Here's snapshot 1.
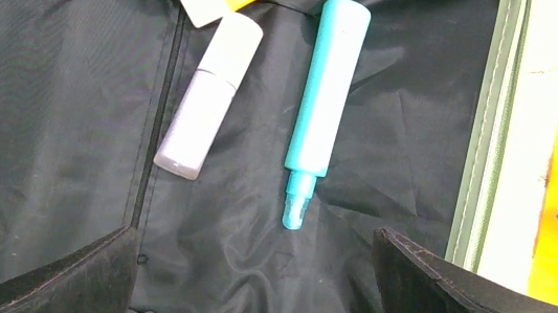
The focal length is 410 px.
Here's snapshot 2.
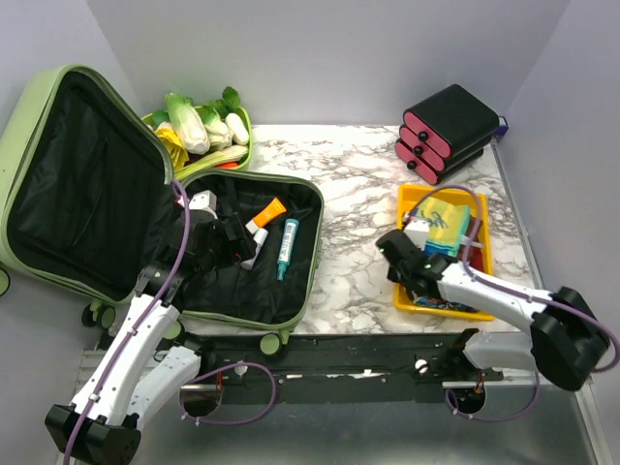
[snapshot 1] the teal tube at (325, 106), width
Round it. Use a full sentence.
The teal tube at (325, 106) is approximately 3 cm in width.
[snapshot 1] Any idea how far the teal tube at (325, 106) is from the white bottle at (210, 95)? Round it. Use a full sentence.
As the crow flies, the teal tube at (325, 106) to the white bottle at (210, 95) is 9 cm.
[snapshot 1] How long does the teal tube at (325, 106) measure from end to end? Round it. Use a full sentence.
The estimated length of the teal tube at (325, 106) is 18 cm.
